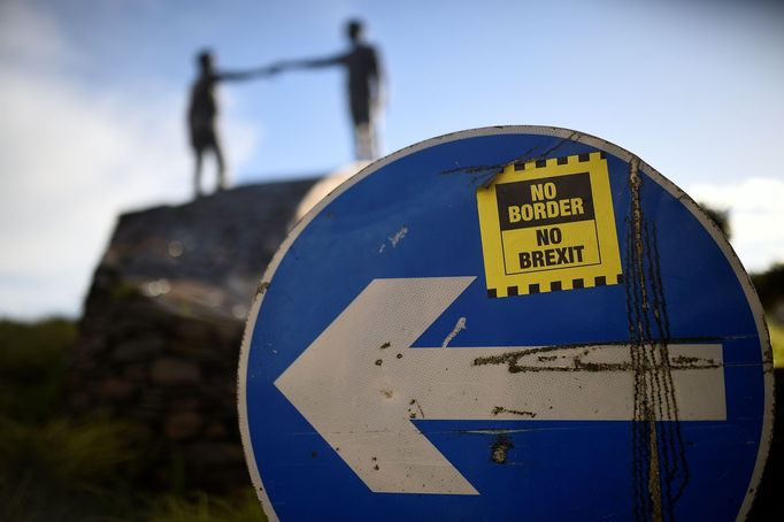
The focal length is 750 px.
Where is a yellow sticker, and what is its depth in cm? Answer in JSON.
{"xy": [548, 227], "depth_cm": 85.2}
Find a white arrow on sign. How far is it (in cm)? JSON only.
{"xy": [454, 384], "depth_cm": 83.2}
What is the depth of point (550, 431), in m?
0.815
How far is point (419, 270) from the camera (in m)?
0.844
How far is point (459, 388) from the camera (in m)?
0.831
